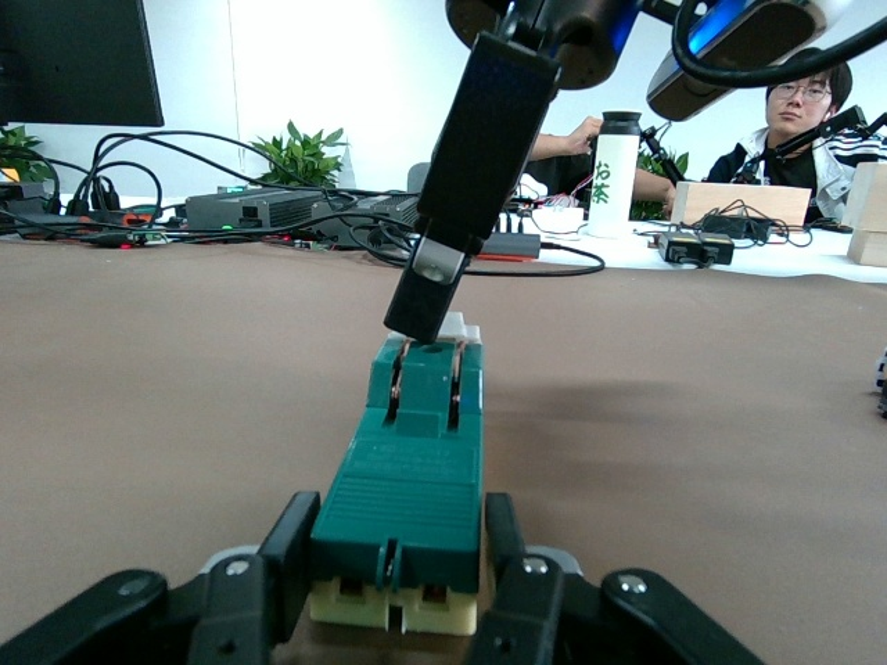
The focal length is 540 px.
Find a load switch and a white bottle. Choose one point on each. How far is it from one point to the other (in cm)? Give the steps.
Load switch: at (412, 478), depth ≈ 15.7 cm
White bottle: at (611, 169), depth ≈ 92.4 cm
Offset in the image plane ≈ 44.5 cm
Depth offset = 92.4 - 15.7 = 76.7 cm
Distance = √(offset in the image plane² + depth offset²) = √(44.5² + 76.7²) = 88.7 cm
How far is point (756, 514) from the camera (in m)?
0.198
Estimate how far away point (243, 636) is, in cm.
8.7
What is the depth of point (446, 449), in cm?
17.2
